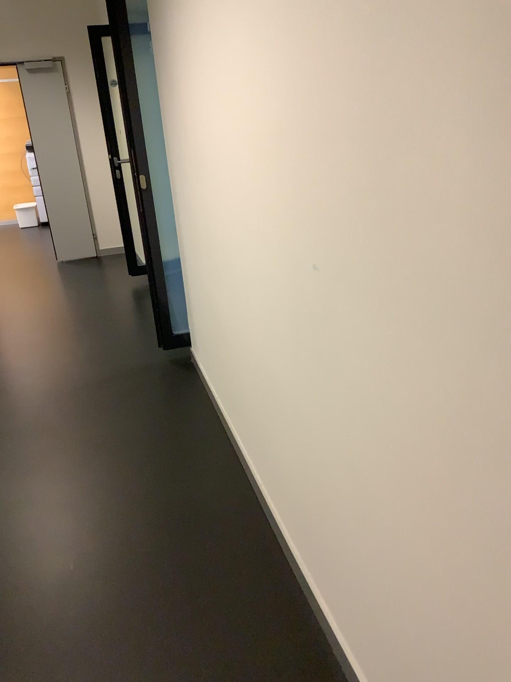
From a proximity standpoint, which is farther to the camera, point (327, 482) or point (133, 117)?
point (133, 117)

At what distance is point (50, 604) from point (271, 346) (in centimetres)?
106

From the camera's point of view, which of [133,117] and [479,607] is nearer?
[479,607]

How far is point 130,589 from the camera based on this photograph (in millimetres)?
1798

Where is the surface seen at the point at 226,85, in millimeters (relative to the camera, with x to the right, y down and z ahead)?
(-83, -734, 1675)

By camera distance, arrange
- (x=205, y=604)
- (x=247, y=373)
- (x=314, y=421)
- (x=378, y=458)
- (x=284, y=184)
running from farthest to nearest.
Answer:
1. (x=247, y=373)
2. (x=205, y=604)
3. (x=314, y=421)
4. (x=284, y=184)
5. (x=378, y=458)

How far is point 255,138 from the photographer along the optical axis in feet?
4.87

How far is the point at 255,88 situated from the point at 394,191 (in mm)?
700

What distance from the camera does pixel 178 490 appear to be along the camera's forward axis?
88.8 inches

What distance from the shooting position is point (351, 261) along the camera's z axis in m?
1.07

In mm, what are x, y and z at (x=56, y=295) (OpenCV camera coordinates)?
(-1743, -332, 4973)

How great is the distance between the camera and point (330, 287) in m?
1.19

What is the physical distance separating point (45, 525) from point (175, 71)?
6.12 ft

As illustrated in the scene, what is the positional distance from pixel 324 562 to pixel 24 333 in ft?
10.7

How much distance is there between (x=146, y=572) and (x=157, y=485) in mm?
475

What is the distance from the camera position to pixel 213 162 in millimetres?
2006

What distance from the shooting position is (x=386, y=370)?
101 cm

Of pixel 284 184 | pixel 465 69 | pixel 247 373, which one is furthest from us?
pixel 247 373

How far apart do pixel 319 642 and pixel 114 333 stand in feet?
9.15

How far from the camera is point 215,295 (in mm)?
2344

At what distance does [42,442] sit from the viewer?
268 cm

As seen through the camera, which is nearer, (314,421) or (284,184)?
(284,184)

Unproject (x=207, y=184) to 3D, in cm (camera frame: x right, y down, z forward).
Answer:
(-18, -57, 216)
